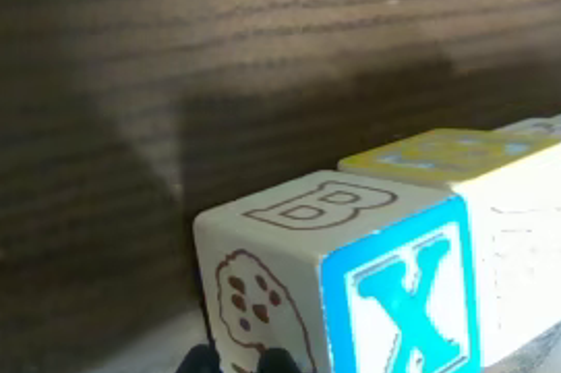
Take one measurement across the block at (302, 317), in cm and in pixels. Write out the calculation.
Real span ≈ 4.0 cm
Edge pixels: (209, 326), (473, 302)
Span in pixels = √((473 - 209)² + (326 - 302)²) = 265 px
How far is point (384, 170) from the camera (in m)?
0.110
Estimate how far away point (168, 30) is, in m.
0.104
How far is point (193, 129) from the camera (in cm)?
10.8
